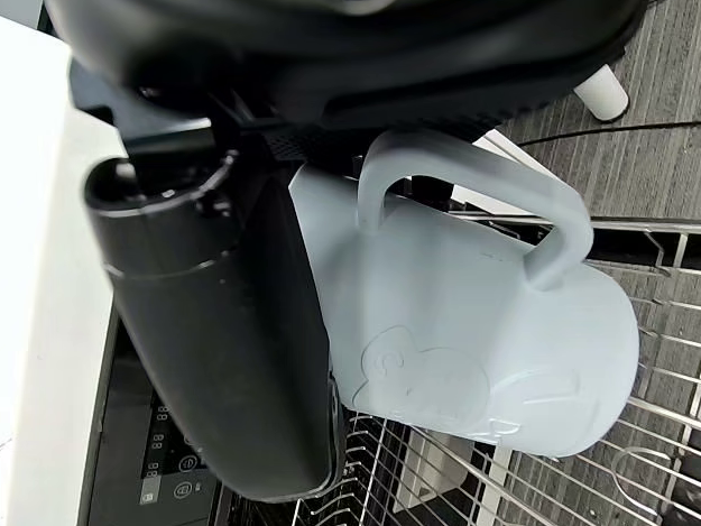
depth of point (628,361) (mm): 100
Distance (point (457,353), point (555,337)) (mm): 30
point (118,54) distance to camera (mm): 42
estimated 3D distance, point (628,361) to point (118,54) (mm): 137
foreground pick, point (145,453) vs point (550,118): point (145,453)
point (457,353) range from camera (mm): 99
